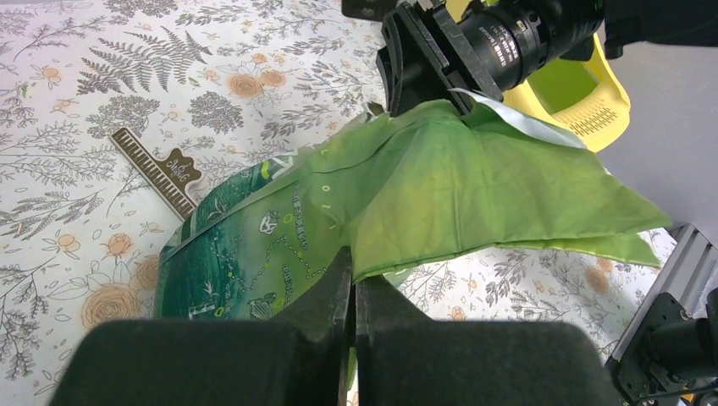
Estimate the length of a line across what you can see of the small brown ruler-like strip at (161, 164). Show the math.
True span ≈ 4.2 cm
Edge pixels: (145, 179), (180, 149)
Span in the image = √((180 - 145)² + (179 - 149)²) = 46 px
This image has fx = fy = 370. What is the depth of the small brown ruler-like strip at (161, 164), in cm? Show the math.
Distance from the camera = focal length × true span / span in the image = 370 × 4.2 / 46 = 33.8 cm
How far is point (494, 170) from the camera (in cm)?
12.0
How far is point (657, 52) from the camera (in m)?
0.581
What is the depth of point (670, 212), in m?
0.661
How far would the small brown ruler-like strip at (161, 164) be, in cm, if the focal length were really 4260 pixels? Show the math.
Distance from the camera = focal length × true span / span in the image = 4260 × 4.2 / 46 = 389.0 cm
